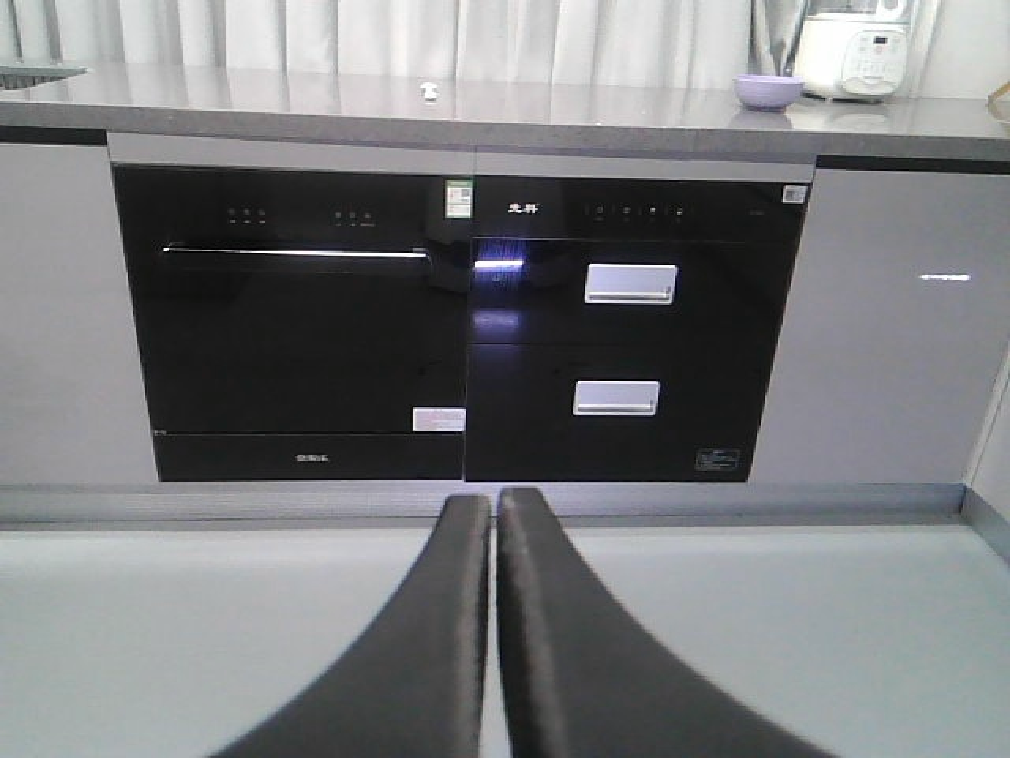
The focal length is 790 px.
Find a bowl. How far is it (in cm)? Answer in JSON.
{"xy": [767, 93], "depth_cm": 150.1}
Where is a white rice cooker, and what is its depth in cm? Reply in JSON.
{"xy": [852, 57], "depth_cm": 168.9}
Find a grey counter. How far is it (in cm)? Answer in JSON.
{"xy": [284, 120], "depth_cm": 126.4}
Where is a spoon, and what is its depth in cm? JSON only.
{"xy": [425, 90], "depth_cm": 156.4}
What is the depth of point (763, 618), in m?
1.432
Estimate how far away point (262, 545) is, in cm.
155.5
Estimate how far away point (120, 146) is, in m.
1.266
